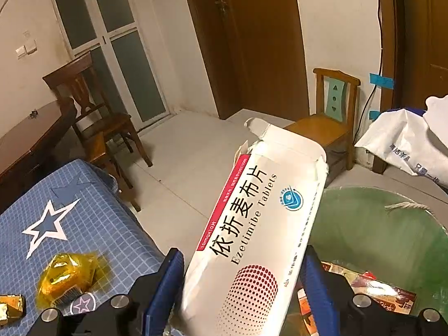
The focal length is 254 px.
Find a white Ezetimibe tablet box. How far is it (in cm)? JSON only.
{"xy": [254, 261], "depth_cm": 10.7}
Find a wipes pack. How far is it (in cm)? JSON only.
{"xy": [447, 158], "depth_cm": 9.4}
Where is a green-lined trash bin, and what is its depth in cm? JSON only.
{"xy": [397, 240], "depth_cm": 27.1}
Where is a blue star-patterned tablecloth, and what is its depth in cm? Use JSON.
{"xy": [85, 220], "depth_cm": 34.1}
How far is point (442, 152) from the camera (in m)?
0.096
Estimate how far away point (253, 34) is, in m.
1.486
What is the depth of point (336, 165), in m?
1.289
